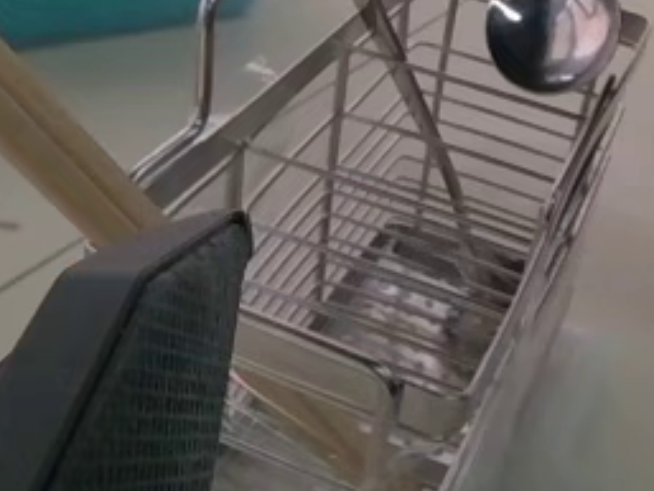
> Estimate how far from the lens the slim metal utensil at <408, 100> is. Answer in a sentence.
The range from the camera to the slim metal utensil at <408, 100> is 29.6 cm.
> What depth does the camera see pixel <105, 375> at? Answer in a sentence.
By my estimate, pixel <105, 375> is 7.1 cm from the camera.
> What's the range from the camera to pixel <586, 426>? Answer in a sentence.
Pixel <586, 426> appears at a camera distance of 36.6 cm.
